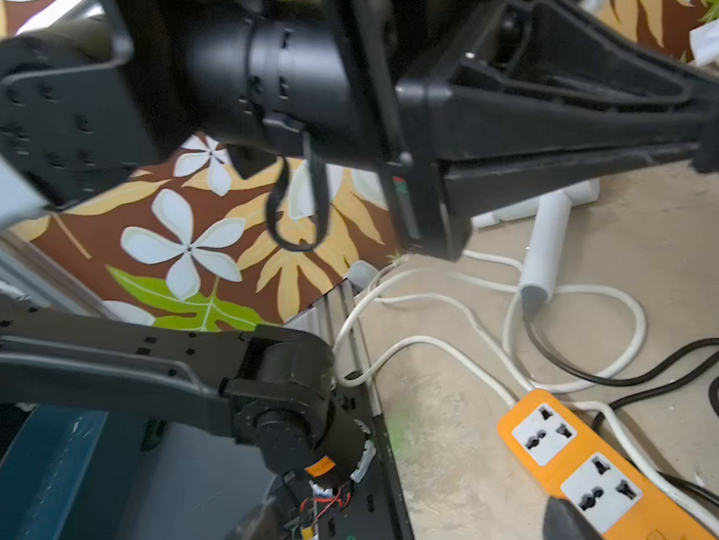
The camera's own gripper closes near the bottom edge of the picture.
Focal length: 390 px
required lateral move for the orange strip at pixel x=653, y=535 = right
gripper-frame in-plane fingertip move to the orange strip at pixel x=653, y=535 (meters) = right: 0.133; down: 0.112
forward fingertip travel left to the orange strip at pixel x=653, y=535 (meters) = 0.075
